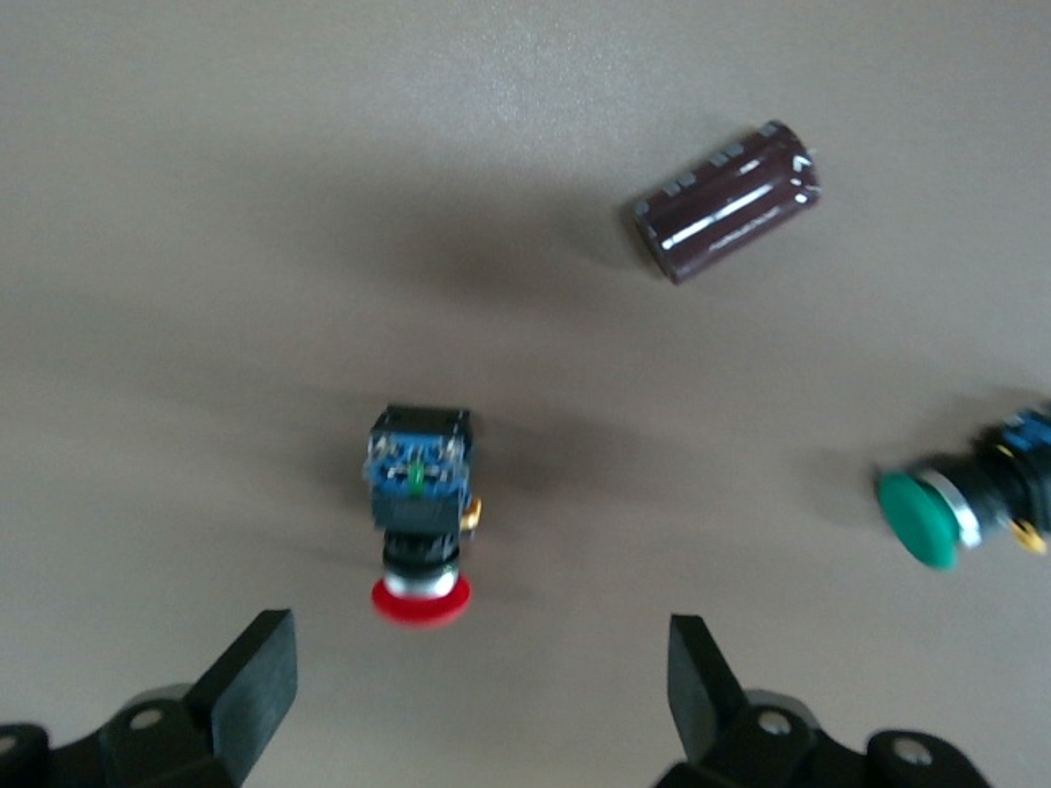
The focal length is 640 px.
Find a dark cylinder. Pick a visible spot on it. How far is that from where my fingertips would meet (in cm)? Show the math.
Where the fingertips would meet: pixel (487, 627), depth ~ 16.4 cm
Dark cylinder: pixel (725, 204), depth ~ 19.3 cm
Forward = object depth - fingertip depth = 19.3 - 16.4 = 2.9 cm
Right of the fingertips ~ 7.0 cm
Down from the fingertips ~ -11.8 cm
Straight-line distance = sqrt(forward**2 + right**2 + down**2) = sqrt(2.9**2 + 7.0**2 + (-11.8)**2) = 14.0 cm
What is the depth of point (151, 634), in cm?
28.3
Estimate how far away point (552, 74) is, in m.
0.20
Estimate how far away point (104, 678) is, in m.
0.29
